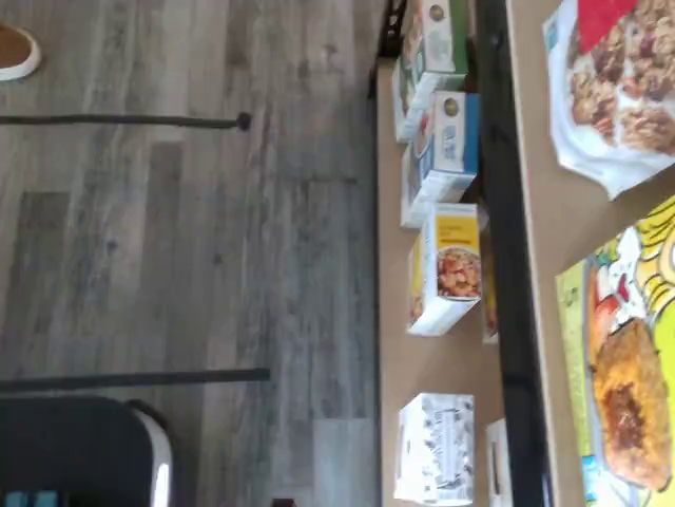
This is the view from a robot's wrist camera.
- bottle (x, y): Bottle not visible
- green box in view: Yes
